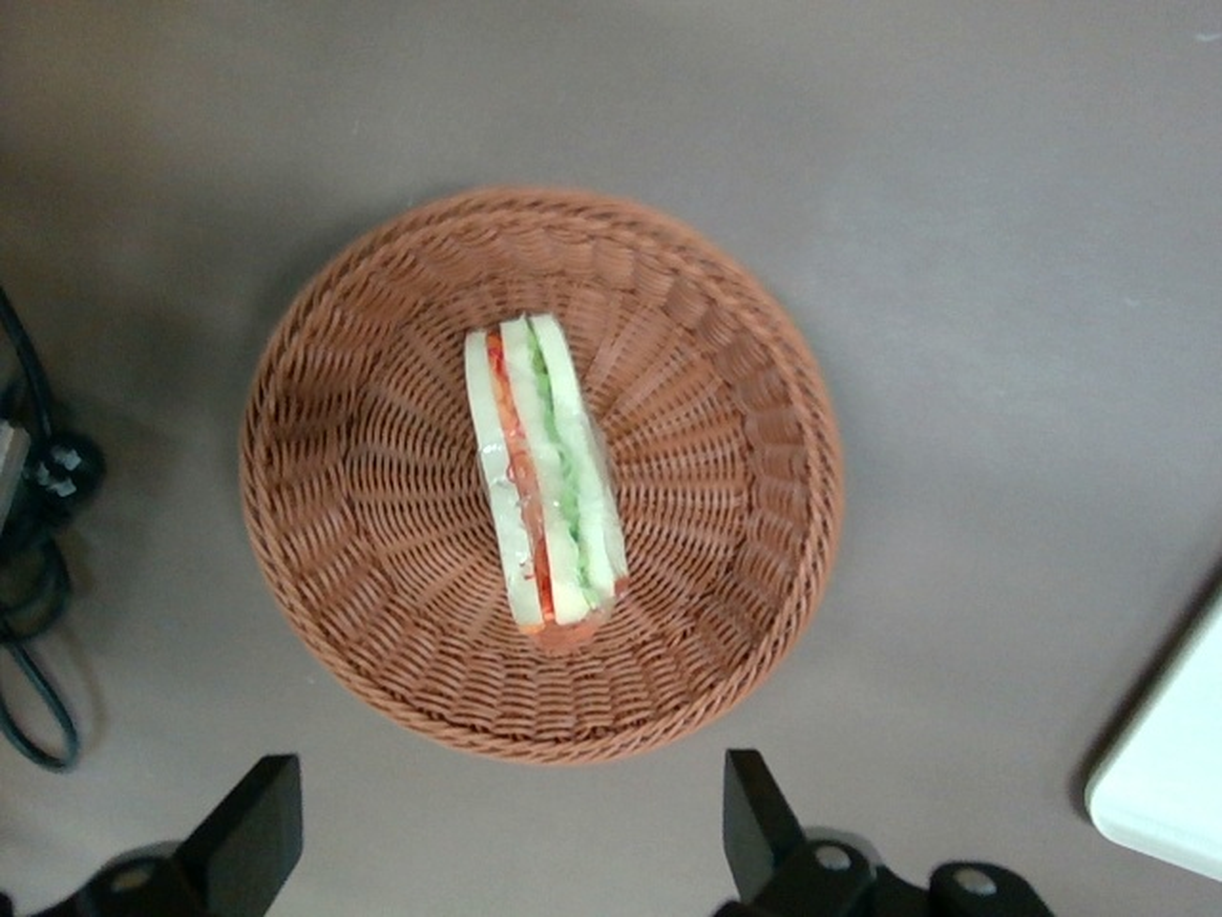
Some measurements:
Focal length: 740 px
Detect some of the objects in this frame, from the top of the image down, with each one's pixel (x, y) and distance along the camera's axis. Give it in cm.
1. black power cable: [62, 470], 39.1 cm
2. brown wicker basket: [365, 509], 40.6 cm
3. wrapped sandwich: [554, 512], 30.4 cm
4. white rectangular object: [1158, 793], 44.7 cm

